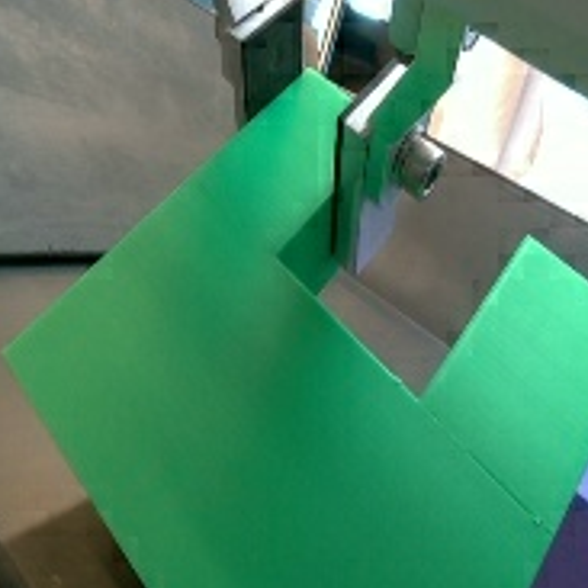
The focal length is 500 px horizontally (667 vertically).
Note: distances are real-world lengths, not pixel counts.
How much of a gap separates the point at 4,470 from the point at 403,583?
5.89 inches

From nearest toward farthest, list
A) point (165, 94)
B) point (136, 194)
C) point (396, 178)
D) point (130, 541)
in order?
point (130, 541) < point (396, 178) < point (136, 194) < point (165, 94)

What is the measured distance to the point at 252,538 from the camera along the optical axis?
0.091 metres

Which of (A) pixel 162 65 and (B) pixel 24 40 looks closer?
(B) pixel 24 40

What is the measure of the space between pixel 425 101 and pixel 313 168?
0.104ft

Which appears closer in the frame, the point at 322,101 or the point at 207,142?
the point at 322,101

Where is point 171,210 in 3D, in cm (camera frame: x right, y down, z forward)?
(-3.1, -1.6, 12.5)

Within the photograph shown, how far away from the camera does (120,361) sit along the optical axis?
107mm

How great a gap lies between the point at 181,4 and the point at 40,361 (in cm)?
44.4

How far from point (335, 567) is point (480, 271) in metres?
0.493

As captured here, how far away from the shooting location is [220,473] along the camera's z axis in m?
0.096

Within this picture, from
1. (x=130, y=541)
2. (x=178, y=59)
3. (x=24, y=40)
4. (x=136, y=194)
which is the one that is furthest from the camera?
(x=178, y=59)

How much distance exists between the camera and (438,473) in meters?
0.096

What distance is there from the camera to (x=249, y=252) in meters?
0.120

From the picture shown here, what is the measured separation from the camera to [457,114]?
60.0 centimetres

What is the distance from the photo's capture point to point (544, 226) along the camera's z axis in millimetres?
515

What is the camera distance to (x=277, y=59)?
0.139 meters

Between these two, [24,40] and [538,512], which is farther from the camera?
[24,40]

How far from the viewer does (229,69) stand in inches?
5.40

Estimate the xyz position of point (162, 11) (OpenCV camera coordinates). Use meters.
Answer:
(-0.121, -0.195, 0.459)

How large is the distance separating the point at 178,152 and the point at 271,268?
333 mm

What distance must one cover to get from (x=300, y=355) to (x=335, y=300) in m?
0.399

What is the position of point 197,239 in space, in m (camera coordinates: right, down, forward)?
(-0.023, -0.010, 0.121)
